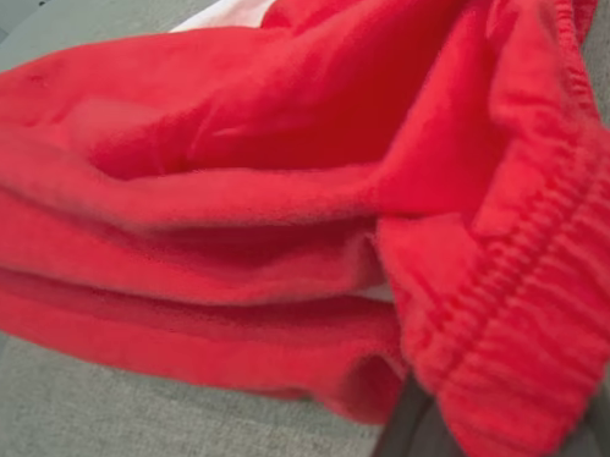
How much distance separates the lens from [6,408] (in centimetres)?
27.2

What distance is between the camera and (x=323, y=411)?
16.7 cm

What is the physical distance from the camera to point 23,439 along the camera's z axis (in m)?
0.254

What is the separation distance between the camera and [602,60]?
0.156 meters

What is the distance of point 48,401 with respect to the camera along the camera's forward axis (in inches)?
10.03

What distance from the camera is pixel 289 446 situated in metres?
0.169

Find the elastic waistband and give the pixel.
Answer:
[543,288]
